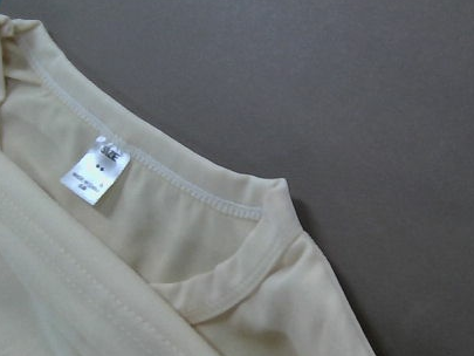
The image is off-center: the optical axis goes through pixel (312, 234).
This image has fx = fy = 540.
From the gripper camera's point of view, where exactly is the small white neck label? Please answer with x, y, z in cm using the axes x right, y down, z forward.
(-9.2, -2.7, 23.1)
